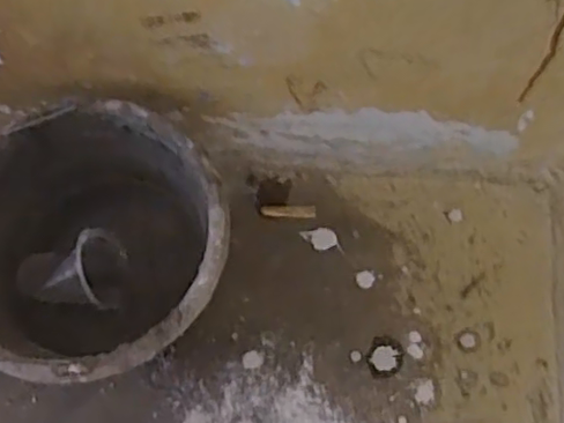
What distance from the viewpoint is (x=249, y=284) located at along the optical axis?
785 millimetres

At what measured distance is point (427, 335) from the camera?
29.63 inches

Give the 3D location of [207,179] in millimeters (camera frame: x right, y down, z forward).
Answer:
(-65, -28, 630)

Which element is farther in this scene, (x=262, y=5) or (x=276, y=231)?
(x=276, y=231)

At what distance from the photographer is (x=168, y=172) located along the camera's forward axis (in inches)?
27.77

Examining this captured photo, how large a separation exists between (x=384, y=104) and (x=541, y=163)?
0.205m

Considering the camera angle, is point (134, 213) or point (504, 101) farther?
point (134, 213)

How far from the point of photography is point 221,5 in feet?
1.828

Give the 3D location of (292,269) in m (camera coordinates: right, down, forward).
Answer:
(0.012, 0.063, 0.785)

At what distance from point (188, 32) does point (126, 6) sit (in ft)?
0.178

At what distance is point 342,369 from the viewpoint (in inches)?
29.53

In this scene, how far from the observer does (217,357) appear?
752mm

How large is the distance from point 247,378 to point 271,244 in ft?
0.480

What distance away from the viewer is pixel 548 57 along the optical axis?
58.6cm

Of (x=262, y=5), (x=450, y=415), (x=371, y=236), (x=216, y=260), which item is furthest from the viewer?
(x=371, y=236)

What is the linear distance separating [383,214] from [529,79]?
0.244 m

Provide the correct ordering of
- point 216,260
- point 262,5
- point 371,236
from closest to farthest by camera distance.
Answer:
point 262,5, point 216,260, point 371,236

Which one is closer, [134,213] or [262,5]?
[262,5]

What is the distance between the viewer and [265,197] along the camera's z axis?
82.6cm

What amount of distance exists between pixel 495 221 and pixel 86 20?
0.490m

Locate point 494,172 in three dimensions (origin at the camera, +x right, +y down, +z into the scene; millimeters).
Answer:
(233, -43, 797)

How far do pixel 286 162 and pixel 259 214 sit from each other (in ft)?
0.213

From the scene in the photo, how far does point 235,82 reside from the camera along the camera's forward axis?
67.0 cm
